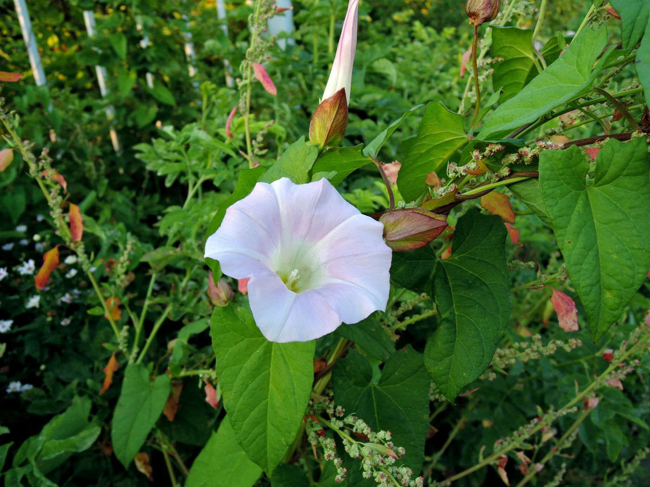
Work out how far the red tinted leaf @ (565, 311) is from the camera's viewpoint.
roughly 29.1 centimetres
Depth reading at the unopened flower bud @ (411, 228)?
roughly 24.1 centimetres
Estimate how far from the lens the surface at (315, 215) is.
roughly 24.8 centimetres
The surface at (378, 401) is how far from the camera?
roughly 29.7 centimetres
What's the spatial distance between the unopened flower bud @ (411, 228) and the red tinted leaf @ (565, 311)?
roughly 8.9 centimetres
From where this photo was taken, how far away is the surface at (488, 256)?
roughly 28.0 centimetres
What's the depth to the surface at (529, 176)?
roughly 25.6 centimetres
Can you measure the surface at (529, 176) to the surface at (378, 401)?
roughly 10.8 centimetres
